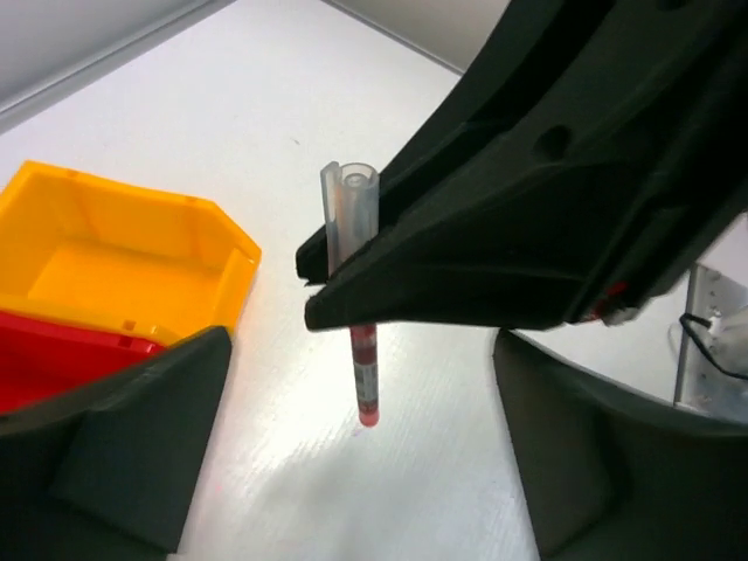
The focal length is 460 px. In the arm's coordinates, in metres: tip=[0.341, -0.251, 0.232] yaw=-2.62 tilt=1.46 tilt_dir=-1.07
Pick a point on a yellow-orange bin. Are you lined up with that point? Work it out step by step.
Yellow-orange bin: pixel (102, 254)
Where the gripper would land if it went straight down: (359, 336)
Error right in the image ≈ -0.187 m
Error up in the image ≈ 0.167 m
Image right, in the arm's axes = (cos(yaw), sin(yaw)) = (cos(-2.62), sin(-2.62)) = (-0.867, -0.498)
Image up, in the arm's axes = (-sin(yaw), cos(yaw)) = (0.498, -0.867)
Move = error right × image right + error up × image up = -0.187 × (-0.867, -0.498) + 0.167 × (0.498, -0.867) = (0.245, -0.052) m
Goal = tip + move = (0.341, -0.251) + (0.245, -0.052) = (0.586, -0.303) m
Distance to move = √(0.245² + (-0.052)²) = 0.250 m
Lined up (within 0.02 m)? 0.250 ≥ 0.02, so no
